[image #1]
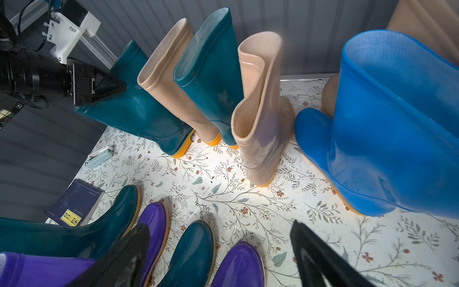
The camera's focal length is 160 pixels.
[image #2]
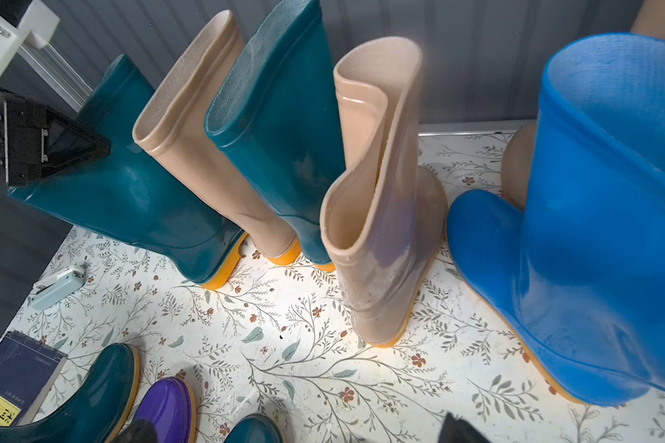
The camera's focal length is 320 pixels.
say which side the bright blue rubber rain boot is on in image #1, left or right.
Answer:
right
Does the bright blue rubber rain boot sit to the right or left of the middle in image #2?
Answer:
right
